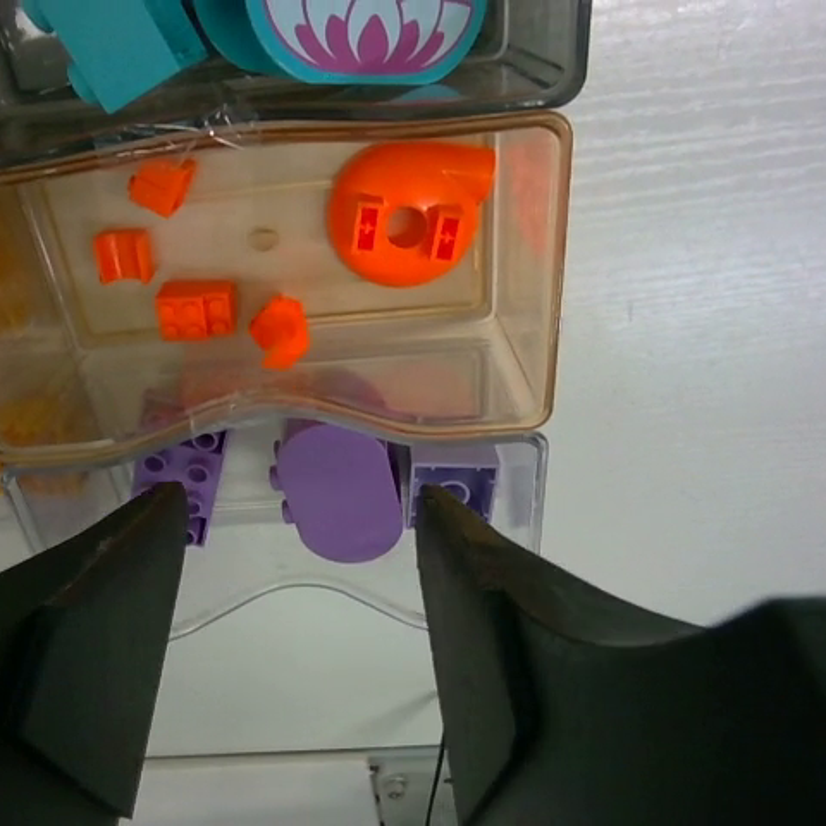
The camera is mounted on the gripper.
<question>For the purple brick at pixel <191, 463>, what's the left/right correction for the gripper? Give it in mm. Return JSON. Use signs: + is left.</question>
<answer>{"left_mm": 42}</answer>
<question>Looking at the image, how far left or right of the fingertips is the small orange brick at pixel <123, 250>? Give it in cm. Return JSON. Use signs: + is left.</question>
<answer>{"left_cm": 6.0}</answer>
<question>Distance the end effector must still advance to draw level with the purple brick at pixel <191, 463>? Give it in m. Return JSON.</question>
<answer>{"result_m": 0.061}</answer>
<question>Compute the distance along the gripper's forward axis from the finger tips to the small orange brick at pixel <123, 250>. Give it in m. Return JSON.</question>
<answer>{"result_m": 0.101}</answer>
